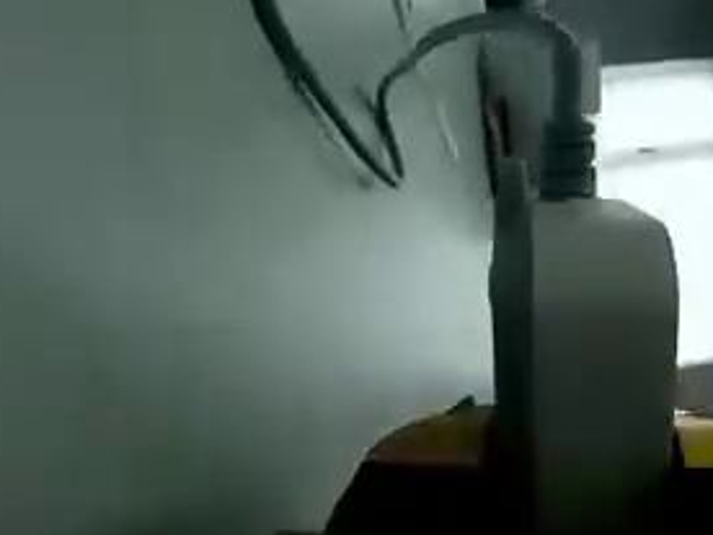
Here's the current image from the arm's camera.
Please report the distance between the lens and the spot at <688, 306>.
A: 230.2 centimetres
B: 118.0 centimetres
A

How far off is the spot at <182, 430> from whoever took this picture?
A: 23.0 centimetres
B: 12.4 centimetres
B

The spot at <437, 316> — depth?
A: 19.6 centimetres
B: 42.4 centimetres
B

